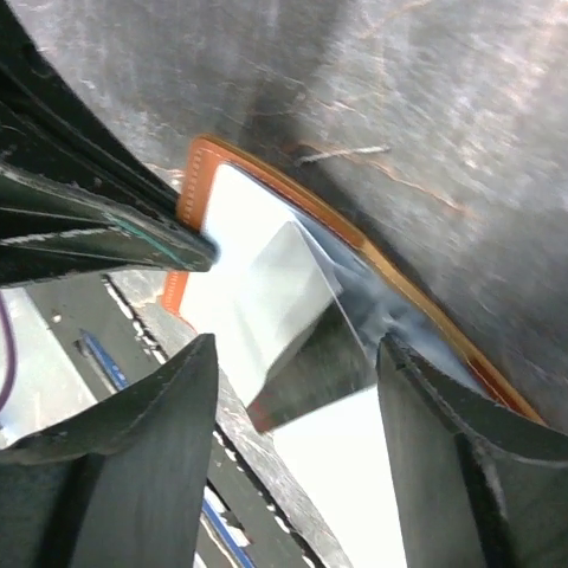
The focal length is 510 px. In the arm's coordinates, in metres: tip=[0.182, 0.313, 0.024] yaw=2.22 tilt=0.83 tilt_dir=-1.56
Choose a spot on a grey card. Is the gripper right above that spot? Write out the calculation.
Grey card: pixel (302, 318)
Where the gripper would land: (326, 326)
Offset right in the picture ≈ -0.009 m
Offset up in the picture ≈ -0.001 m
Picture right, in the arm's axes = (cos(yaw), sin(yaw)) = (cos(2.22), sin(2.22)) = (-0.605, 0.797)
Picture up, in the arm's axes = (-sin(yaw), cos(yaw)) = (-0.797, -0.605)
Move = offset right * picture right + offset up * picture up = -0.009 * (-0.605, 0.797) + (-0.001) * (-0.797, -0.605) = (0.006, -0.007) m
Goal = tip + move = (0.182, 0.313) + (0.006, -0.007) = (0.188, 0.306) m
Distance to move = sqrt(0.006^2 + (-0.007)^2) = 0.009 m
Lined up (within 0.02 m)? 0.009 < 0.02, so yes
